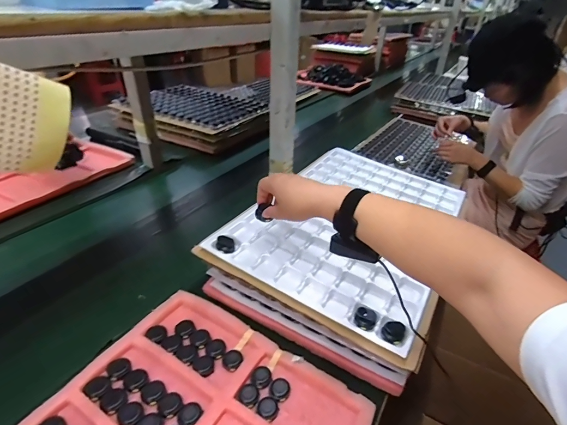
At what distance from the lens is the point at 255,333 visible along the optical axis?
53.8 cm

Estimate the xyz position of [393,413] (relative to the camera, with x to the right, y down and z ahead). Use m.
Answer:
(0.365, 0.665, 1.056)

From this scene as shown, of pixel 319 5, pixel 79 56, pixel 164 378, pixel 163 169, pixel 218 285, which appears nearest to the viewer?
pixel 79 56

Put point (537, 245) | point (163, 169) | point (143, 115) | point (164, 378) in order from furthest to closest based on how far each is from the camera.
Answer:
point (537, 245) > point (163, 169) > point (143, 115) > point (164, 378)

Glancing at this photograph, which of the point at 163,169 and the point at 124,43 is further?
the point at 163,169

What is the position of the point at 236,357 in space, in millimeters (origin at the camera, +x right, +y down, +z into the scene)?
(-69, 220, 510)

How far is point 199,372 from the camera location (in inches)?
19.43

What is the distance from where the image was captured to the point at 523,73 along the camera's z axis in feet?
2.966

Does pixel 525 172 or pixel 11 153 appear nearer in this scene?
pixel 11 153

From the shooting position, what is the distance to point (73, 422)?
442mm

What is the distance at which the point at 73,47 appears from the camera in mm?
367

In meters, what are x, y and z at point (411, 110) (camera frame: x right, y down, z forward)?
(0.633, -0.504, 1.565)

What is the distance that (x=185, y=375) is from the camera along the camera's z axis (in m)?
0.488

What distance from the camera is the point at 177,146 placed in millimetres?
1180

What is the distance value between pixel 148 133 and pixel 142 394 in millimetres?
699

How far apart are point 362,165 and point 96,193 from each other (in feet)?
2.383

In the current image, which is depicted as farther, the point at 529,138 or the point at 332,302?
the point at 529,138

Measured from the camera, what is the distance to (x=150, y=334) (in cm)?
54.4

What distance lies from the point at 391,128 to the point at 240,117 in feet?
2.116

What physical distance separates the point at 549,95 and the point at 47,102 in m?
1.181

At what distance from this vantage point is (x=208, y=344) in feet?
1.754

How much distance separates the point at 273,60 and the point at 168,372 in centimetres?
55.8

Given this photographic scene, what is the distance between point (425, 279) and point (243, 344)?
31.9 centimetres
